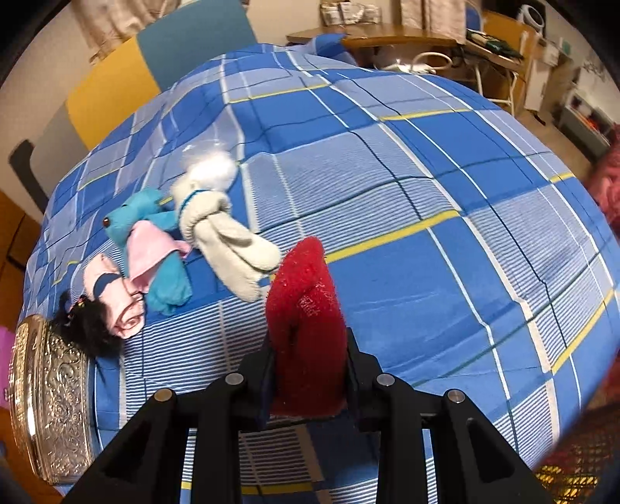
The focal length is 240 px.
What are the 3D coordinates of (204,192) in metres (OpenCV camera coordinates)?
(-0.089, -0.068, 0.183)

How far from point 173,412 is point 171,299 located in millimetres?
140

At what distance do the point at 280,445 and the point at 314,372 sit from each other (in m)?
0.075

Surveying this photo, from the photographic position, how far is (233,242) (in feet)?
0.559

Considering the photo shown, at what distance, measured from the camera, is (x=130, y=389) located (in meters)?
0.159

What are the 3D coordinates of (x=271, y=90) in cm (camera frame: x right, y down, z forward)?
(-5.9, -29.6, 30.5)

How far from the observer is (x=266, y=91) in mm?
304

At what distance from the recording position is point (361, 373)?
0.085 metres

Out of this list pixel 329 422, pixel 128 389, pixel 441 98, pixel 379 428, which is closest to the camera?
pixel 379 428

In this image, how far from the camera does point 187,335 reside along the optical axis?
17.3 cm

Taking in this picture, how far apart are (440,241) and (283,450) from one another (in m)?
0.184

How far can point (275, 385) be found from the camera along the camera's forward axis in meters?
0.096

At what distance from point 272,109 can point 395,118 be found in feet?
0.557

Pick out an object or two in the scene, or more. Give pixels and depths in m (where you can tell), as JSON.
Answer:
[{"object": "red soft toy", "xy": [306, 310], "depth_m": 0.104}, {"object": "blue checked bed", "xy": [446, 202], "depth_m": 0.175}, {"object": "gold embossed basket", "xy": [50, 407]}, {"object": "pink shirt", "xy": [151, 248], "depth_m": 0.186}]

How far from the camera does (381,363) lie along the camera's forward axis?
5.30 inches

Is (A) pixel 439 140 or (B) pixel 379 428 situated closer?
(B) pixel 379 428

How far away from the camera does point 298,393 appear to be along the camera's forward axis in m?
0.095

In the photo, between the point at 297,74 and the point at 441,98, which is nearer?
the point at 441,98
